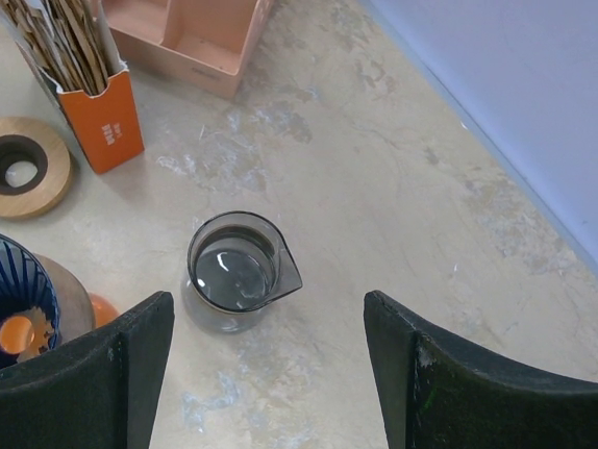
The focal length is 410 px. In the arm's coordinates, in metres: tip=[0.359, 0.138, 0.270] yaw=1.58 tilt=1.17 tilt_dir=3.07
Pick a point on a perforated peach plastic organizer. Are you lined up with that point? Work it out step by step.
Perforated peach plastic organizer: pixel (200, 42)
Going straight down, the gripper lands at: (222, 341)
Error right in the image ≈ -0.037 m
Error up in the image ≈ 0.334 m
Image right, in the arm's axes = (cos(yaw), sin(yaw)) = (cos(1.58), sin(1.58)) = (-0.009, 1.000)
Image up, in the arm's axes = (-sin(yaw), cos(yaw)) = (-1.000, -0.009)
Move = error right × image right + error up × image up = -0.037 × (-0.009, 1.000) + 0.334 × (-1.000, -0.009) = (-0.334, -0.040) m
Target = tip + move = (0.359, 0.138) + (-0.334, -0.040) = (0.025, 0.098) m
Distance to move = √((-0.334)² + (-0.040)²) = 0.336 m
Lined up (within 0.02 m)? 0.336 ≥ 0.02, so no
